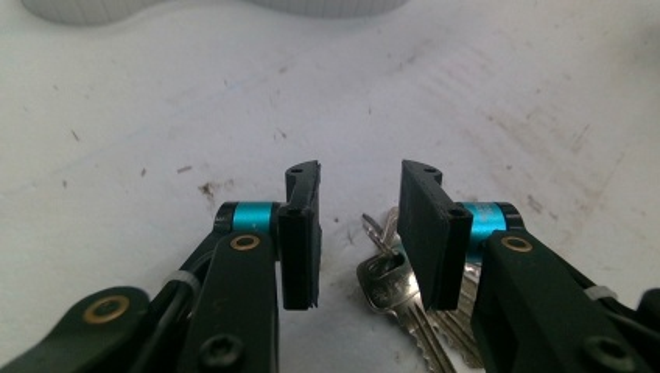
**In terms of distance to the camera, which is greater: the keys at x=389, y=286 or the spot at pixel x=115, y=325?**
the keys at x=389, y=286

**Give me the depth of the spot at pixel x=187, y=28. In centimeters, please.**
around 17.5 centimeters

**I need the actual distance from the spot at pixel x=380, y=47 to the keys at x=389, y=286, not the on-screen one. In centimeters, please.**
around 13.8 centimeters

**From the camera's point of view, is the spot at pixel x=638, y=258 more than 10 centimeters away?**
yes

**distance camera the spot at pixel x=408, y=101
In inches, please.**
around 7.0 inches

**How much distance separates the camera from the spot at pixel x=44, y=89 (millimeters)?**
around 142 millimeters

